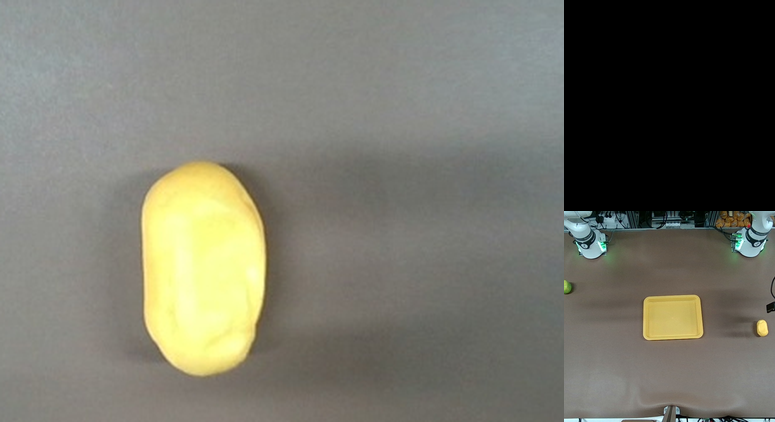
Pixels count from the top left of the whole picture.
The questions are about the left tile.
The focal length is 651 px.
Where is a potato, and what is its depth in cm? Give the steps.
Location: (203, 268)
Endpoints: (204, 162), (204, 376)
Apparent span = 376 - 162 = 214 px
Physical span: about 9.2 cm
Depth = focal length * physical span / apparent span = 651 * 9.2 / 214 = 28.0 cm
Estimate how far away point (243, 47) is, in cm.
28.7
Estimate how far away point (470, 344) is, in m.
0.320
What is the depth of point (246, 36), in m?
0.286
